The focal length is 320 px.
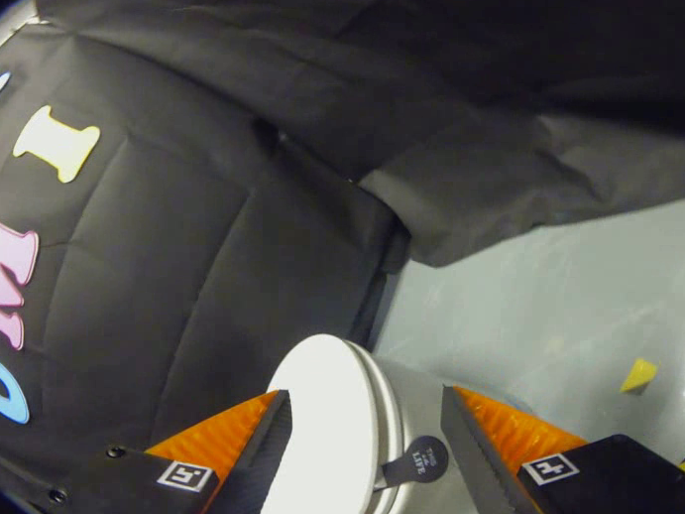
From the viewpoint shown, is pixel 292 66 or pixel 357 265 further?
pixel 357 265

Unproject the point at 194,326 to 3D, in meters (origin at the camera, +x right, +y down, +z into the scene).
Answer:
(-0.325, 0.171, 0.645)

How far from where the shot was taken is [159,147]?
60.8cm

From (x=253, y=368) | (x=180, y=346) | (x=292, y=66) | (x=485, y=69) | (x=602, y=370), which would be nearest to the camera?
(x=602, y=370)

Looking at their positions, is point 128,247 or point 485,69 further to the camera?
point 128,247

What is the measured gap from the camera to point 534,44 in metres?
0.346

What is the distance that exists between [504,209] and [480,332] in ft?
1.006

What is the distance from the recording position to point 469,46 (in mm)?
411

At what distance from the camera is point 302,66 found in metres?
0.571

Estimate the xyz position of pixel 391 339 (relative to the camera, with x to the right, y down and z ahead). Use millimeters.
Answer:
(129, 255, 840)

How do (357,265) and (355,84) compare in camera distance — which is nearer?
(355,84)

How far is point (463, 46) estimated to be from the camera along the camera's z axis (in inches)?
16.34

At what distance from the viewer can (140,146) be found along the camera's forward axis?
1.934 ft

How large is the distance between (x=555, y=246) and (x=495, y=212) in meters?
0.188

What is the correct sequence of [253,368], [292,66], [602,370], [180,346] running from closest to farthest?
[602,370]
[292,66]
[180,346]
[253,368]

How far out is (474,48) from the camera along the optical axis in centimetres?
41.0

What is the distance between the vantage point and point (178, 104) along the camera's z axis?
0.619 metres

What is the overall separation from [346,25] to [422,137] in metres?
0.322

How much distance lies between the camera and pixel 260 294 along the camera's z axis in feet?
2.313

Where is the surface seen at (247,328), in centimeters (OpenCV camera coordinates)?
(-21.5, 18.2, 69.2)

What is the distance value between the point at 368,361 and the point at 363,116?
1.911ft

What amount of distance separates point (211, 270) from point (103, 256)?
0.843ft

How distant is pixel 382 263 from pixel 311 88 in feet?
1.805
